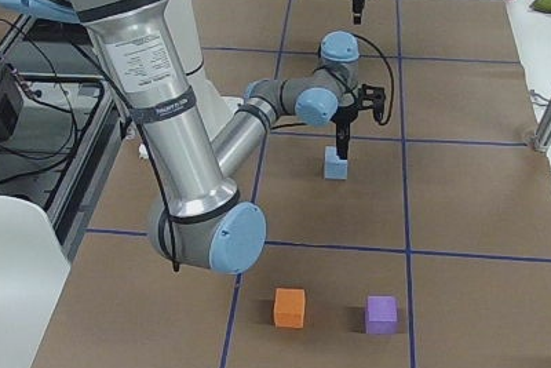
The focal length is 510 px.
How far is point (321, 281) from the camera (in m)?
1.182
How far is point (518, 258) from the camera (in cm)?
122.0
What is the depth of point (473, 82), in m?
1.618
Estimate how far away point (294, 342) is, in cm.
109.3
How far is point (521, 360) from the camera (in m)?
1.071
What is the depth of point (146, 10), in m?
0.611
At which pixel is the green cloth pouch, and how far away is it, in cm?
(547, 2), 204.1 cm
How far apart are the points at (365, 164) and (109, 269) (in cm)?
71.5
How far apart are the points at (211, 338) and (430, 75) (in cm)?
110.7
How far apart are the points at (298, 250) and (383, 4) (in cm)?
116.2
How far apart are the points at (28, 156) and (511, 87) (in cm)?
215.6
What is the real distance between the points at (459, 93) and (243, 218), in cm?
107.4
